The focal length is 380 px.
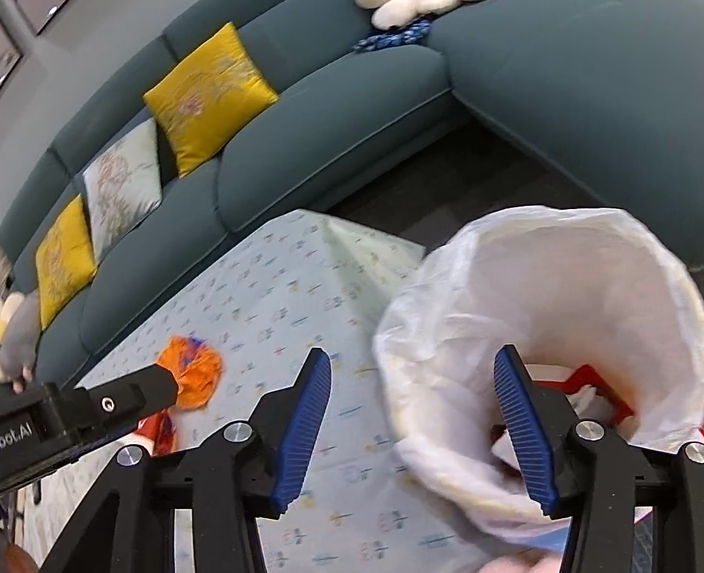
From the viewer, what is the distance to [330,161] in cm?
90.8

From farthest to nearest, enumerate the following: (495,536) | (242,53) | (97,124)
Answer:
(97,124) > (242,53) > (495,536)

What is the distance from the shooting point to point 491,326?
0.373 m

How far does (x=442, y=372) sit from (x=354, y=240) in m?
0.296

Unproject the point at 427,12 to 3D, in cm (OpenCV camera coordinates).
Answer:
(21.1, -88.7, 100.5)

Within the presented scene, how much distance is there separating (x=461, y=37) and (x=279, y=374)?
876 millimetres

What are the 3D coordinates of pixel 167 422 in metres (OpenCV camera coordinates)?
(-0.242, 0.174, 0.435)

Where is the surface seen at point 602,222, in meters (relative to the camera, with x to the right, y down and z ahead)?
(0.205, -0.051, 0.267)

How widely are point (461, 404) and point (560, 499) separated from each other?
0.317 meters

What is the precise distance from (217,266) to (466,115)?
0.760 m

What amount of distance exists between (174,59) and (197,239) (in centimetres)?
84.2

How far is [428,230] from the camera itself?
1048 mm

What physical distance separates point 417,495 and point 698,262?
1.404 feet

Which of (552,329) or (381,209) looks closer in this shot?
(552,329)

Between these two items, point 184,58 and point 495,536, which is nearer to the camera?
point 495,536

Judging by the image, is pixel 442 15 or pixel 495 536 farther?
pixel 442 15

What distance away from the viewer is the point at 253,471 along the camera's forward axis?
0.253 ft

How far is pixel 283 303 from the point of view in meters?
0.464

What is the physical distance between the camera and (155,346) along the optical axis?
0.581 m

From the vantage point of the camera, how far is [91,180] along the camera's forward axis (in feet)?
4.028

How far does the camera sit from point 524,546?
21.3 centimetres

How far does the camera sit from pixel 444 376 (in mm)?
341

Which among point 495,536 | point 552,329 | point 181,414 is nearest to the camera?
point 495,536
